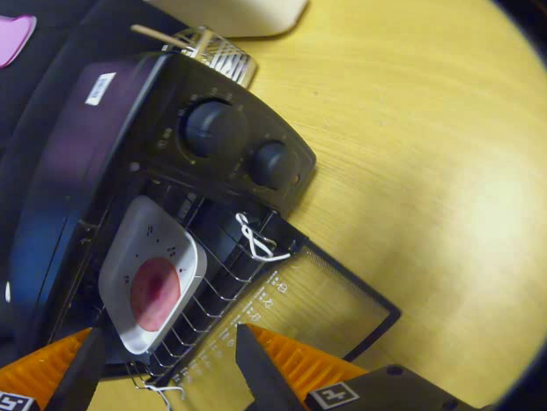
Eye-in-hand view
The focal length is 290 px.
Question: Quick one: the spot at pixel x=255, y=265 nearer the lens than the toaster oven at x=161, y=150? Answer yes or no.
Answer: No

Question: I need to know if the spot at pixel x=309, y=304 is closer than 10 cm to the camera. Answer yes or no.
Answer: No

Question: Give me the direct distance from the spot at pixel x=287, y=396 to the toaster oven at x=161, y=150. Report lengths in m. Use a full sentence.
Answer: Measured point to point, the spot at pixel x=287, y=396 and the toaster oven at x=161, y=150 are 0.144 m apart.

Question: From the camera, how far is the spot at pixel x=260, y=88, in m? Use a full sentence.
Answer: The range from the camera to the spot at pixel x=260, y=88 is 0.359 m.

